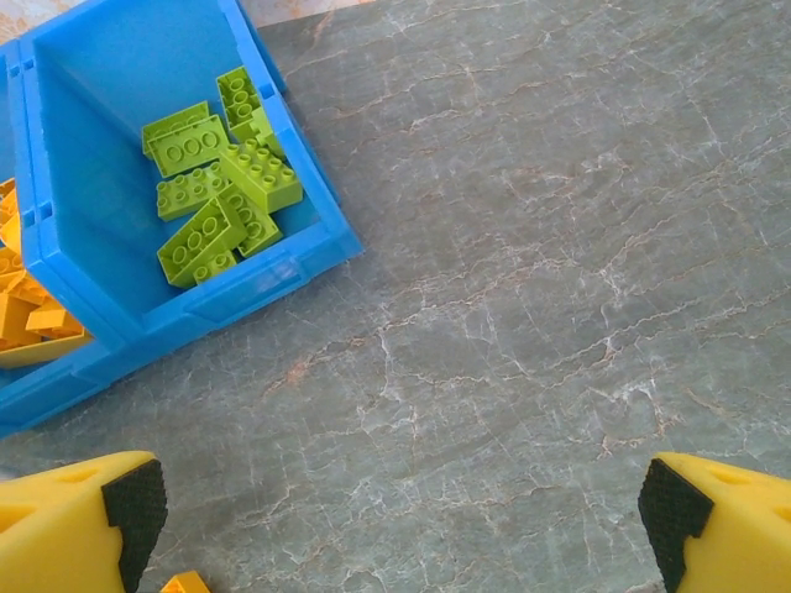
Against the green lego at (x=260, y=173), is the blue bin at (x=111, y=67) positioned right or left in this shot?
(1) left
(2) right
1
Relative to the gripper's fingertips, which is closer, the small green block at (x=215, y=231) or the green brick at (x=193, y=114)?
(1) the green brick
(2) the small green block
2
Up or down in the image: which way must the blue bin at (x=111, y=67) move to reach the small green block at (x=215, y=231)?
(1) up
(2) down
2
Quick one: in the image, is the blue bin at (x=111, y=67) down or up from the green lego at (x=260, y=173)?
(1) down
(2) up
2
